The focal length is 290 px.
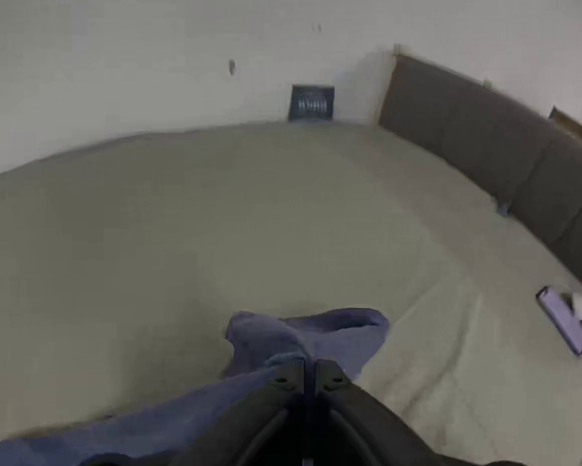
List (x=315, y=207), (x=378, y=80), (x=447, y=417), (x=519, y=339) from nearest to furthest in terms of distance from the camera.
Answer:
(x=447, y=417) → (x=519, y=339) → (x=315, y=207) → (x=378, y=80)

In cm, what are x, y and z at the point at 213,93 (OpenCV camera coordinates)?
(-24.6, -43.5, 81.1)

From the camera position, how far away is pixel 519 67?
127.1 cm

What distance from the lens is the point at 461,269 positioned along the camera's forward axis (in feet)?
1.435

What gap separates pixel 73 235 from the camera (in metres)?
0.394

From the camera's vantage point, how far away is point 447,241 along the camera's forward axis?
48.9 cm

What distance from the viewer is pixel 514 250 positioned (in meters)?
0.490

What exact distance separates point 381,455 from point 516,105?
2.675ft

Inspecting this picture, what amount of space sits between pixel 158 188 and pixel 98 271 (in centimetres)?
22.1

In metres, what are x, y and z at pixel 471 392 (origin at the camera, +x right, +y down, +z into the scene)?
(0.227, 0.202, 0.275)

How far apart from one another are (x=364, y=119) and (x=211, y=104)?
0.603 m

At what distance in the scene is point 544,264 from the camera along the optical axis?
1.533 feet

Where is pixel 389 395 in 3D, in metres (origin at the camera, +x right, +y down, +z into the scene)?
(0.109, 0.183, 0.273)

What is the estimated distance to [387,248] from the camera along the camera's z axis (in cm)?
45.8

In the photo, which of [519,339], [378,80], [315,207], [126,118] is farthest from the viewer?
[378,80]

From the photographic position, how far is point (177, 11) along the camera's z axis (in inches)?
23.45

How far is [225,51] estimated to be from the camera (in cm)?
73.7

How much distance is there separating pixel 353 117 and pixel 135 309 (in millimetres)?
1064

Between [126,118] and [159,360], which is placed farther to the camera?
[126,118]

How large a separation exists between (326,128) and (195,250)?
65.3 cm

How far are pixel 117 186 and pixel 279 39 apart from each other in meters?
0.658

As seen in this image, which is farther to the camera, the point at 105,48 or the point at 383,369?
the point at 105,48

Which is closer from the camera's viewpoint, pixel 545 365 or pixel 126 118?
pixel 545 365
